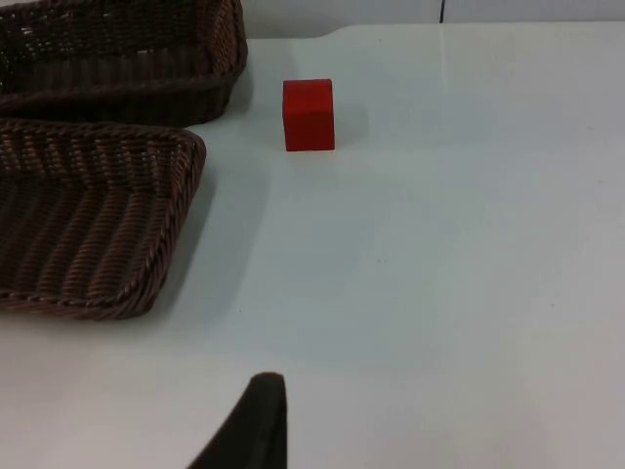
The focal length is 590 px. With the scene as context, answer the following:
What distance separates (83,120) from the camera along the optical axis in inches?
22.86

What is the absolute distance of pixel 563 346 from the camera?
0.437 metres

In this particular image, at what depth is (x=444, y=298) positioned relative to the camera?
0.471 metres

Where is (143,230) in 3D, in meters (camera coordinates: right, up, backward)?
(-0.145, 0.018, -0.516)

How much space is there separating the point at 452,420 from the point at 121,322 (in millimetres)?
261

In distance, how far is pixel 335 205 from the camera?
1.779 ft

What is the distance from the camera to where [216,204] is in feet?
1.810

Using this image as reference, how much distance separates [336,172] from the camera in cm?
57.0

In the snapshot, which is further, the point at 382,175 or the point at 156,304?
the point at 382,175

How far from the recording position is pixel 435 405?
41.3 centimetres

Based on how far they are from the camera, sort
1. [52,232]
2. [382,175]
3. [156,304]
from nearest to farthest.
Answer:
[156,304] < [52,232] < [382,175]

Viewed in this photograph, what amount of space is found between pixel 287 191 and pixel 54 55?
34.7cm

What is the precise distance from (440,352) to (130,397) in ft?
0.747

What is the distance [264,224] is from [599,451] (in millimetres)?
311

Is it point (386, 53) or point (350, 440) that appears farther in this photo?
point (386, 53)

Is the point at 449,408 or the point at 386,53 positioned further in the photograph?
the point at 386,53

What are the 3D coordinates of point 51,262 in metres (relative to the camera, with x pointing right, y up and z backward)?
(-0.216, -0.009, -0.498)

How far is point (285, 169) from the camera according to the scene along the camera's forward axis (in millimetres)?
577

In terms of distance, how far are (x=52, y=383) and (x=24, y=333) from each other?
0.056 metres

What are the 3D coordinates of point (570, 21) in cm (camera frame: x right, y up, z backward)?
(30.7, 27.2, -71.2)

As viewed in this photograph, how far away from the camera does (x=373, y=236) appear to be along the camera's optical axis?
516 mm

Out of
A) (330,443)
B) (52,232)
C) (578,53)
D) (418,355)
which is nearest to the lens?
(330,443)

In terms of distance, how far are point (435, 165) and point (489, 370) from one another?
0.718 feet
